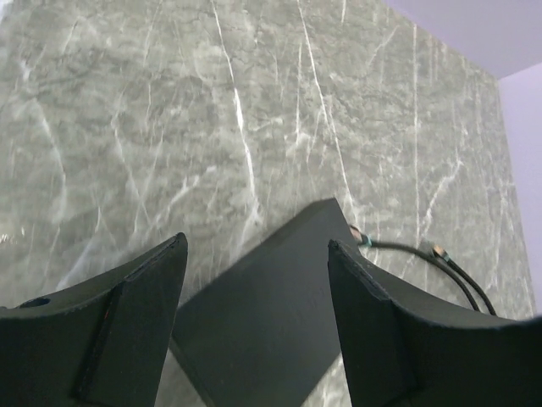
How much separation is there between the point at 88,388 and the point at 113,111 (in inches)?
6.38

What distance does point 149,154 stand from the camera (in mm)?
203

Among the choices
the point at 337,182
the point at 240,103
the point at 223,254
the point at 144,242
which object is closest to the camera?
the point at 144,242

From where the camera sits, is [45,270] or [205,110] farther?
[205,110]

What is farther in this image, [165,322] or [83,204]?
[83,204]

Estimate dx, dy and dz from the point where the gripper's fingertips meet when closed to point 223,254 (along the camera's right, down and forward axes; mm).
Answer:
(-25, 16, 76)

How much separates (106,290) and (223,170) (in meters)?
0.16

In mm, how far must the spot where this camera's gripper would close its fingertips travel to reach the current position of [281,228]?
104

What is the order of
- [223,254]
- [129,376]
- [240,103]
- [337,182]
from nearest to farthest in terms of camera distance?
[129,376], [223,254], [240,103], [337,182]

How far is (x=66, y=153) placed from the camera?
17.5 centimetres

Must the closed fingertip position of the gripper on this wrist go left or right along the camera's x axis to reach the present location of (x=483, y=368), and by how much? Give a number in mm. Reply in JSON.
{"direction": "right", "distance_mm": 37}

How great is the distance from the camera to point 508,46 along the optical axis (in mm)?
558

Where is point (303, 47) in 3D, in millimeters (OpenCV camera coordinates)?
(31, -146, 306)

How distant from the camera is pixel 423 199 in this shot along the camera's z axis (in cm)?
40.6

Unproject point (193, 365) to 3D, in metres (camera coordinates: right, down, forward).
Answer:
(-0.041, 0.086, 0.176)

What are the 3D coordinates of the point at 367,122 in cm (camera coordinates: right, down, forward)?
(10.5, -8.9, 35.4)

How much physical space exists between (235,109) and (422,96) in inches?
12.30

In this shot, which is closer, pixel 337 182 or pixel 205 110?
pixel 205 110

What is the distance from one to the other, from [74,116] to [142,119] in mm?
37

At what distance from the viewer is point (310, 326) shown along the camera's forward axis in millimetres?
230

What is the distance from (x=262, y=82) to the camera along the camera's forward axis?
26.9 centimetres

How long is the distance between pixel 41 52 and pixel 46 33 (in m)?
0.01

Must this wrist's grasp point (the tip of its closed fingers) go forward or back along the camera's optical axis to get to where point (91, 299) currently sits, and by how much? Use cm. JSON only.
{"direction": "back", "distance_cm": 7.2}

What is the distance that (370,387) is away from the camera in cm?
8.9

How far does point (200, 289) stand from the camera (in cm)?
21.1

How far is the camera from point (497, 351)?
45 mm

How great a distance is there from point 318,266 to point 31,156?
187 millimetres
